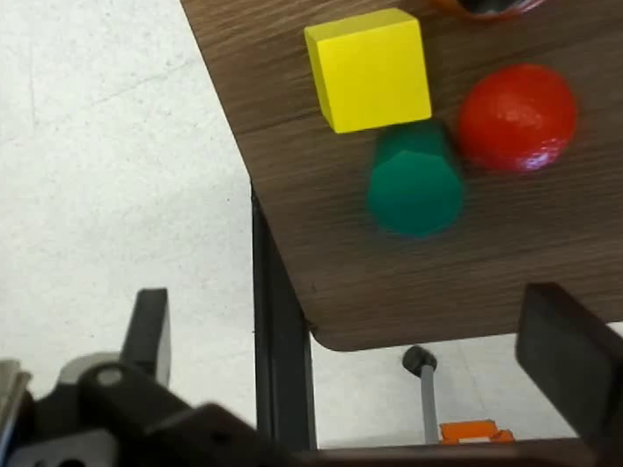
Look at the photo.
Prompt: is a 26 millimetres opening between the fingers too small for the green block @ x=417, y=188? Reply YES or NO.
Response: YES

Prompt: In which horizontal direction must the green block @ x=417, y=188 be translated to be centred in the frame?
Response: left

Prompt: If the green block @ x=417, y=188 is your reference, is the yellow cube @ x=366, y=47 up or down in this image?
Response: up

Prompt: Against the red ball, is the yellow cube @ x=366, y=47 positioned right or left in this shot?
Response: left

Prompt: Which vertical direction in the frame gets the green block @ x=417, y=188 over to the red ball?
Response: up

